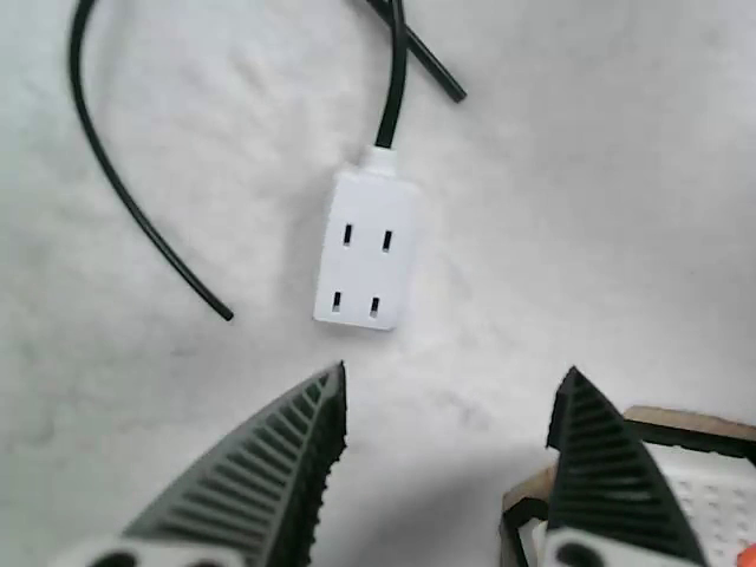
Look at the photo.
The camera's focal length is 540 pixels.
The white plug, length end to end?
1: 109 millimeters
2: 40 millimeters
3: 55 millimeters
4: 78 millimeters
3
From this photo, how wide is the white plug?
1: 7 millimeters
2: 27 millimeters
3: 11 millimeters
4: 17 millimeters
2
